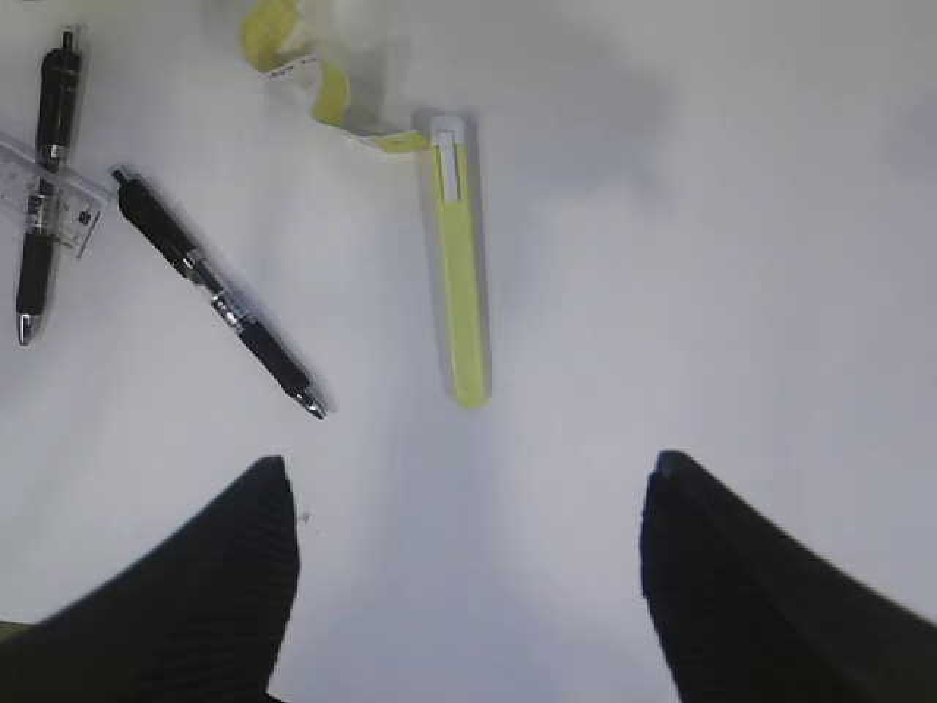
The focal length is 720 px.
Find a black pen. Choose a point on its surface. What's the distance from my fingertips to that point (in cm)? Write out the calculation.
Where the fingertips would meet: at (464, 474), depth ≈ 12.1 cm
Black pen: at (138, 205), depth ≈ 33.0 cm
Forward = object depth - fingertip depth = 33.0 - 12.1 = 20.9 cm
Right of the fingertips ≈ -15.1 cm
Down from the fingertips ≈ -7.9 cm
Distance = sqrt(forward^2 + right^2 + down^2) = sqrt(20.9^2 + (-15.1)^2 + (-7.9)^2) = 27.0 cm
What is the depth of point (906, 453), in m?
0.309
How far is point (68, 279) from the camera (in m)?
0.348
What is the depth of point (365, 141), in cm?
31.9
